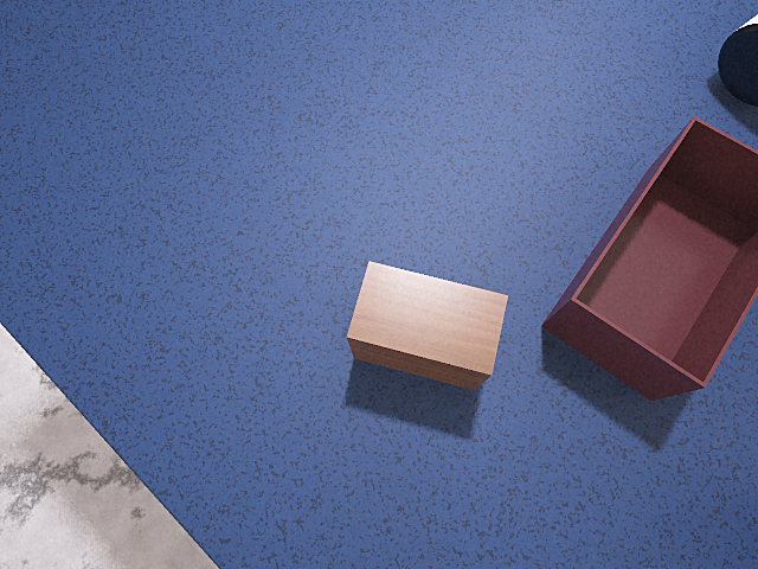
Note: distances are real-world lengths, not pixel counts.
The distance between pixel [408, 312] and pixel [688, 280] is 24.3cm.
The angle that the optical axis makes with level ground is 71 deg.
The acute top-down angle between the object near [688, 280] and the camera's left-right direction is 53 deg.
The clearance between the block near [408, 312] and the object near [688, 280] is 4.1cm.
